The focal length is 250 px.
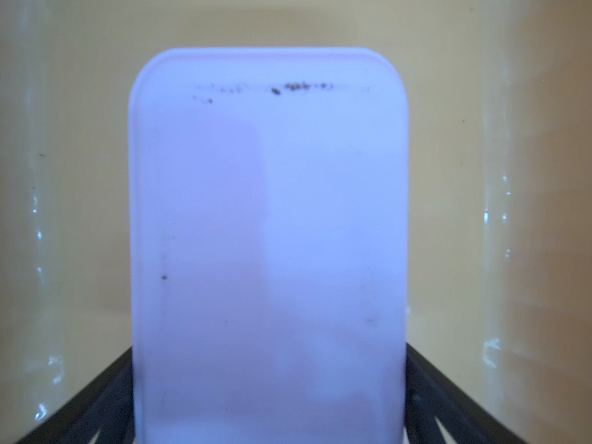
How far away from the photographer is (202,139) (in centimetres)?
6.6

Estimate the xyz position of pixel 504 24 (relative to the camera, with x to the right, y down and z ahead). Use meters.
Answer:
(0.083, -0.075, 0.107)

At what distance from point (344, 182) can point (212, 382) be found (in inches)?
2.58

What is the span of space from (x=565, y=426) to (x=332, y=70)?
15.1cm

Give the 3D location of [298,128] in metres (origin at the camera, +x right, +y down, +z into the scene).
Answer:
(0.000, -0.025, 0.070)

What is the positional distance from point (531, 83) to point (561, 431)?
128 millimetres

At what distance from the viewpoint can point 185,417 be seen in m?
0.070

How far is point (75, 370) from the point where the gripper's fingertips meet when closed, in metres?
0.089

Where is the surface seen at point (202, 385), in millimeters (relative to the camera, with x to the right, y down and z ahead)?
(-27, 44, 70)

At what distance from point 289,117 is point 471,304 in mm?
112

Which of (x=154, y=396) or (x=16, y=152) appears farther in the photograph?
(x=16, y=152)

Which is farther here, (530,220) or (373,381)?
(530,220)

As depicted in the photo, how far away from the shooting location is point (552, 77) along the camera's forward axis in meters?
0.101

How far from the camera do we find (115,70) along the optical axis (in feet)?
0.298

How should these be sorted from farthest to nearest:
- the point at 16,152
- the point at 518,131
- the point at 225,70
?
1. the point at 518,131
2. the point at 16,152
3. the point at 225,70

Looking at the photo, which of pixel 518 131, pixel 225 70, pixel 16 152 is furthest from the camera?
pixel 518 131

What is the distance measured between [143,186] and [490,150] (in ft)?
0.439

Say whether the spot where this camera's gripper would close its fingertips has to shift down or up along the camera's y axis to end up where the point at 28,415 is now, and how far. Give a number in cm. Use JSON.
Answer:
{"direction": "down", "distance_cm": 3.2}

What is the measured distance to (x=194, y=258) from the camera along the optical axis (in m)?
0.068

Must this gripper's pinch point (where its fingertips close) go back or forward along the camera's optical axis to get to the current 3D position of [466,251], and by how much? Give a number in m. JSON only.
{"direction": "forward", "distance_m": 0.020}

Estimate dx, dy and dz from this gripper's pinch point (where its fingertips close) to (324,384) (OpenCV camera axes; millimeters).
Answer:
(17, -4, -21)

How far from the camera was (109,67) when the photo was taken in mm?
91

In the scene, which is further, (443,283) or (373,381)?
(443,283)

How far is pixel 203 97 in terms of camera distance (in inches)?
2.58

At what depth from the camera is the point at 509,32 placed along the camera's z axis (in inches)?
4.21

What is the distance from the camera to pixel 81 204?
9.5 centimetres

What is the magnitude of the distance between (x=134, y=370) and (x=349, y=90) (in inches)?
4.06
